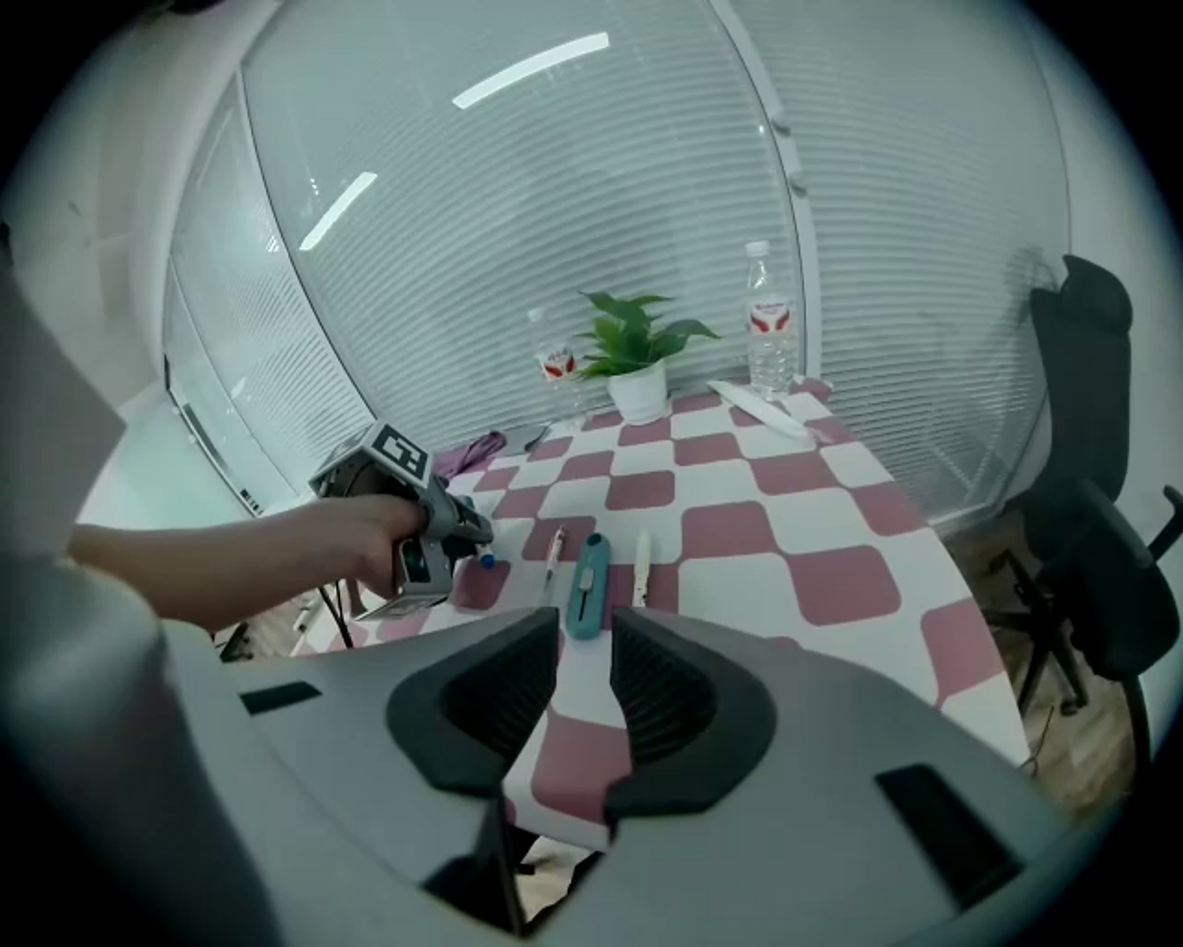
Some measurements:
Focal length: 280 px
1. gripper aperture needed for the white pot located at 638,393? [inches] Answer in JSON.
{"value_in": 3.3}
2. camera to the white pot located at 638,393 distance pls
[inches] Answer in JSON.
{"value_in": 16.5}
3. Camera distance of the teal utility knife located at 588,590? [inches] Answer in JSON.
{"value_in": 9.0}
